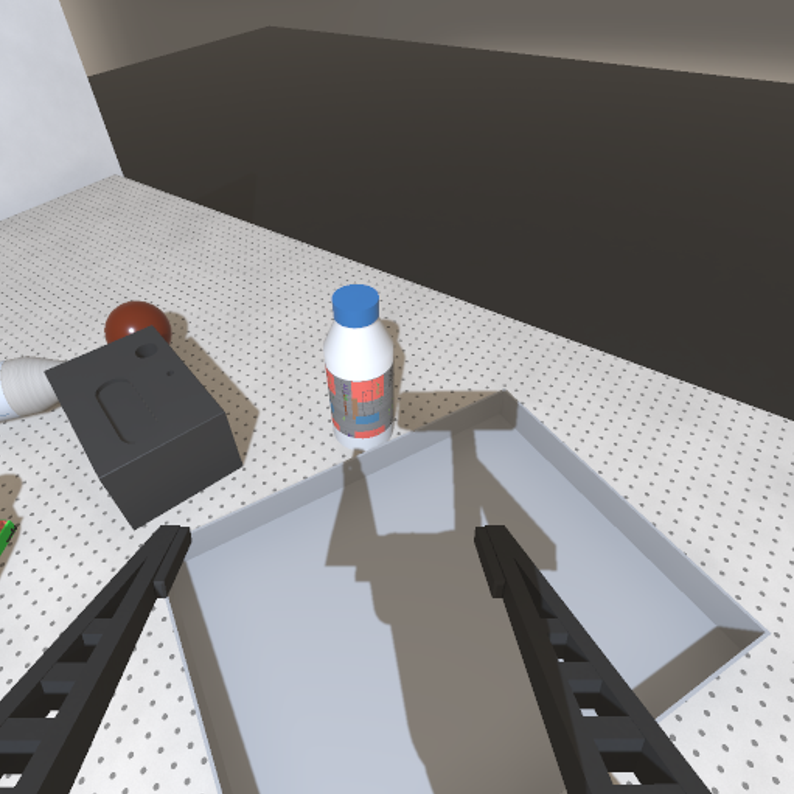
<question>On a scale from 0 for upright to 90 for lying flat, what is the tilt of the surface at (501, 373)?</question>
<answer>Approx. 90°</answer>
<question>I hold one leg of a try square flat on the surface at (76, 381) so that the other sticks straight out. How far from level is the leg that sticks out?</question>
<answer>Approx. 90°</answer>
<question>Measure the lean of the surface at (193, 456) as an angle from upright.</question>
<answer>Approx. 0°</answer>
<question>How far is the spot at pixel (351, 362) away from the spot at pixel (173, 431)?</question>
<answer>Approx. 5 inches</answer>
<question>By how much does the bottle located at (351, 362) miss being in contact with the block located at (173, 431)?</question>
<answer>Approx. 3 inches</answer>
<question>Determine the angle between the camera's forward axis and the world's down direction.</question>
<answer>Approx. 45°</answer>
